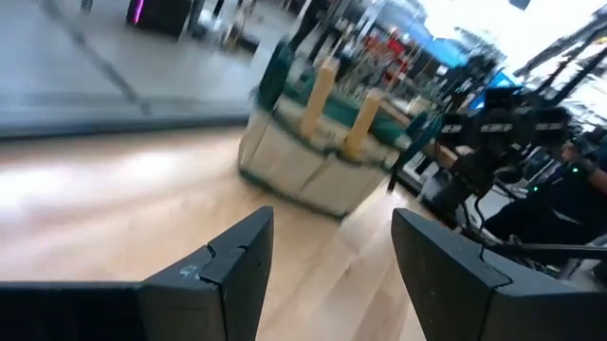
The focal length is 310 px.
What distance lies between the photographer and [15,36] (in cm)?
183.3

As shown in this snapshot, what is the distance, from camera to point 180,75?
106.93 inches

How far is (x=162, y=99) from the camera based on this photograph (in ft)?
7.265

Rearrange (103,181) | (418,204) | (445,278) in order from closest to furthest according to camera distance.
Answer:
(445,278), (103,181), (418,204)

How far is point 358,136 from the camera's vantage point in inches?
14.43

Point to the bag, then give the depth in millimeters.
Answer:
(318,151), 366 millimeters

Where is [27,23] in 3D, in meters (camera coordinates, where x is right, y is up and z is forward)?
(-1.825, 0.990, 2.004)

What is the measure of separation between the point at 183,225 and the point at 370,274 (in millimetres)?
238

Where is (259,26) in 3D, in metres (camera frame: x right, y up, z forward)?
(-0.700, 2.225, 4.638)

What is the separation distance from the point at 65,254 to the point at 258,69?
4.163 metres

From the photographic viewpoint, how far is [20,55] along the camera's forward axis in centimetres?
172.8

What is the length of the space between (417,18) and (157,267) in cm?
498.5

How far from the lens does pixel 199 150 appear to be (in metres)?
0.410

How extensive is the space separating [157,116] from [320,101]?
0.213 meters

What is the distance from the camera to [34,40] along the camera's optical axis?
6.247 feet

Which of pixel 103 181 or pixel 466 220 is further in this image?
pixel 466 220

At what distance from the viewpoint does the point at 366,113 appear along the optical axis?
13.73 inches

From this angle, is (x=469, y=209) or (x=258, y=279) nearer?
(x=258, y=279)
